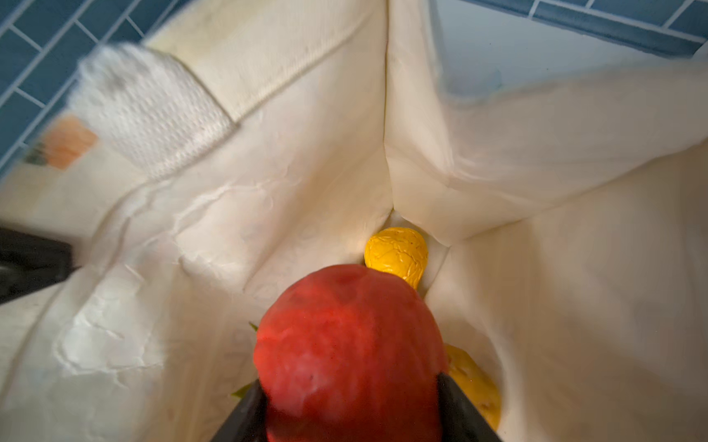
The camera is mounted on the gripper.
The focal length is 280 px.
Is the surface at [129, 372] set back farther from the camera than the surface at [493, 3]? -> No.
What is the distance between the camera and the surface at [241, 43] (inches)? -> 3.5 inches.
how far away is the surface at [390, 51] from the camera in this shot
I need it in inches. -> 4.5 inches.
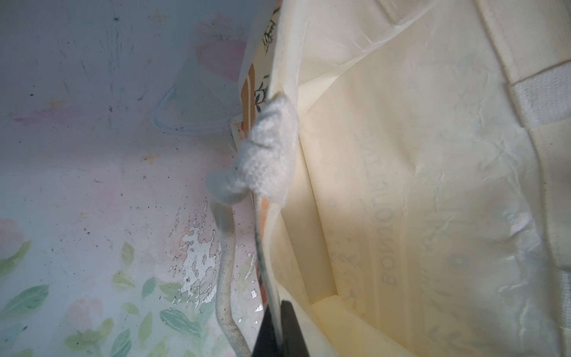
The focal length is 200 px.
Is the surface at [205, 181] set back farther from the camera than the surface at [403, 109]? -> Yes.
What is the distance between the camera and the surface at [113, 170] (inches)? -> 11.3 inches.
how far away is the surface at [450, 46] from the camera in this shot
I need it in inches. -> 6.1 inches.
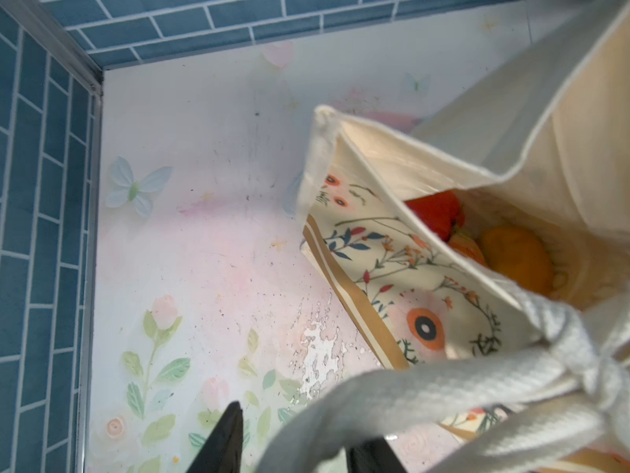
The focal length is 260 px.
Is the surface at [261, 345] set back farther from the camera than the surface at [283, 157]? -> No.
What is the distance between the camera and the surface at [105, 456] (inches)? -> 12.7 inches.
how far away is the surface at [193, 205] from the camera in this shot
I need it in inches. -> 16.1 inches.
